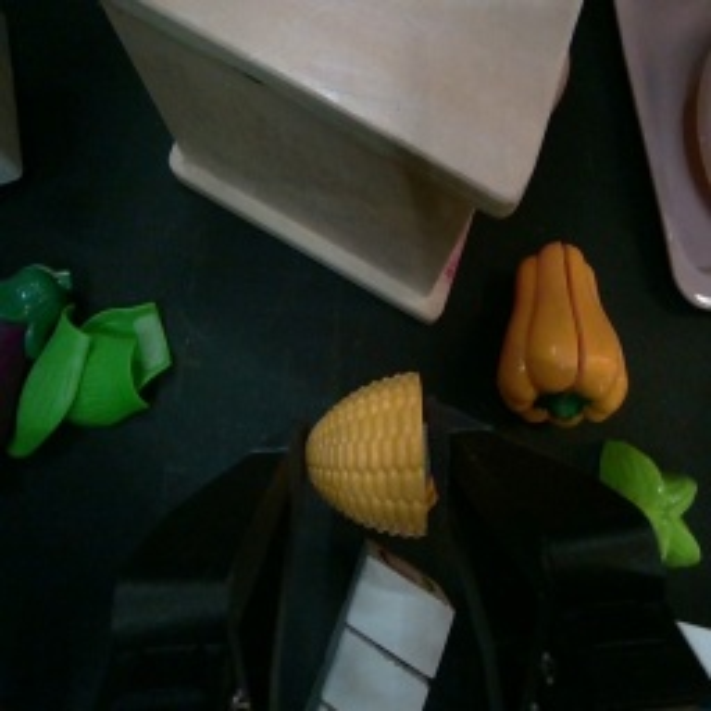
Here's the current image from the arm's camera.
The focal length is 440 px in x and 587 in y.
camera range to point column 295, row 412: 21.2 centimeters
